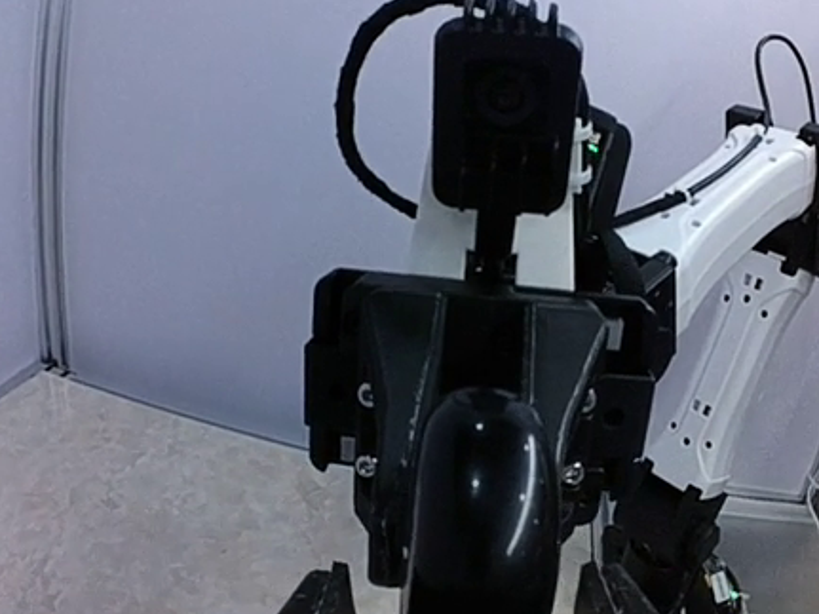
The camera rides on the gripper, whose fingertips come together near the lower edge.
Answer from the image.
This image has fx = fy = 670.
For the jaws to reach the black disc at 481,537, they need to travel 0.2 centimeters to the right, 1.9 centimeters up and 0.4 centimeters back.
